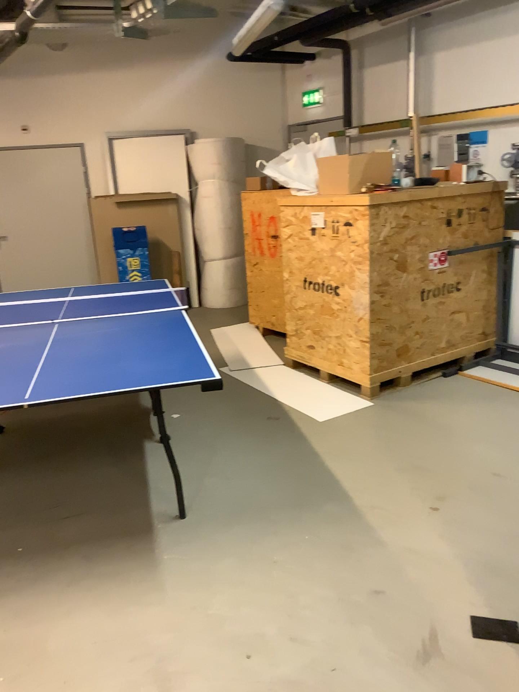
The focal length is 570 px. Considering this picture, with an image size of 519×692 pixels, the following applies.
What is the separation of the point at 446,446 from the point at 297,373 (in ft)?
5.07

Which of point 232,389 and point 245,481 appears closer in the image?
point 245,481

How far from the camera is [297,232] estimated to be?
4367 mm

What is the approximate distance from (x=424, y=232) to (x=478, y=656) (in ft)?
9.31

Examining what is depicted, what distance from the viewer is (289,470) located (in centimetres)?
309

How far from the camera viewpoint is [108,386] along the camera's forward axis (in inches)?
90.5

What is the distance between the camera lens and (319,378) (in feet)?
14.5

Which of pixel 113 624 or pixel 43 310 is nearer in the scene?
pixel 113 624

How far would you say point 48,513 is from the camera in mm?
2814

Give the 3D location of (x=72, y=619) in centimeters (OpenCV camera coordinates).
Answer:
(-68, 103, 210)

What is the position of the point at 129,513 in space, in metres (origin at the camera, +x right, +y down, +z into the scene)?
(-0.62, 0.84, 2.76)

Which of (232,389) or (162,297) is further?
(232,389)

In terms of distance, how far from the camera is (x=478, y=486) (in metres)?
2.81

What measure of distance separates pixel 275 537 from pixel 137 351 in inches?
42.3

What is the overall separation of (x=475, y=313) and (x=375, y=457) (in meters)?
1.91

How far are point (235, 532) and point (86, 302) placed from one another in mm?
1881

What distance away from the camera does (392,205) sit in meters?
3.79

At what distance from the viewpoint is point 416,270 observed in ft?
13.3

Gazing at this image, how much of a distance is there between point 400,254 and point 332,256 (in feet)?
1.51

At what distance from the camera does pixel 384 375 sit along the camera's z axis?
4.06 m

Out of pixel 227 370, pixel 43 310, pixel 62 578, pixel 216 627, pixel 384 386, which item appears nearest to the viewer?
pixel 216 627

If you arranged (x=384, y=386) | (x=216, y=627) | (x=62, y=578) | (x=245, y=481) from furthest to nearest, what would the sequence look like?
(x=384, y=386) → (x=245, y=481) → (x=62, y=578) → (x=216, y=627)

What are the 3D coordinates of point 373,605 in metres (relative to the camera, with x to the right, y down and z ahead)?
(0.42, 0.97, 2.08)
